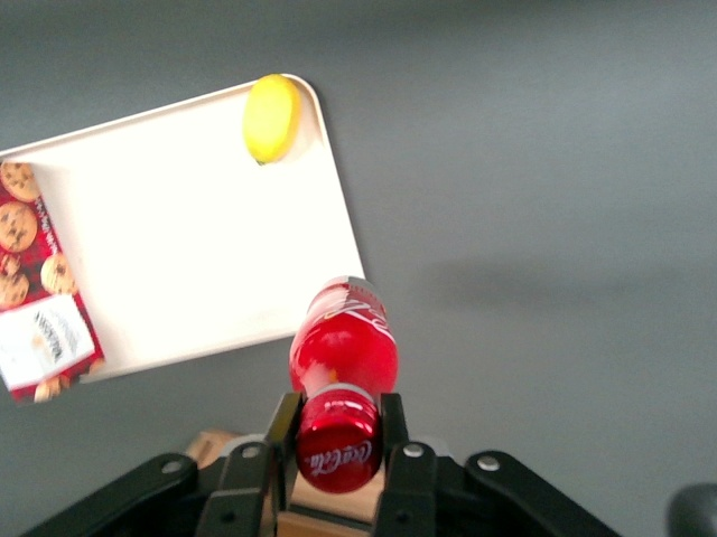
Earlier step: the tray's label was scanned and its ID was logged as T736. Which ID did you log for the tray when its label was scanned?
The tray's ID was logged as T736.
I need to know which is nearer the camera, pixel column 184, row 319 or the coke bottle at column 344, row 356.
the coke bottle at column 344, row 356
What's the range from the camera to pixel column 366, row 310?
around 19.2 cm
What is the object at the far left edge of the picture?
It is a red package with pictures of cookies on it.
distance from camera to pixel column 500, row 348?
around 48.6 cm
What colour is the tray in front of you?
White or off-white
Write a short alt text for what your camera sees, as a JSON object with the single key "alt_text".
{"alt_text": "A robot gripper at a red-capped bottle beside a pale tray with a yellow fruit-like object and a cookie package on a grey surface."}
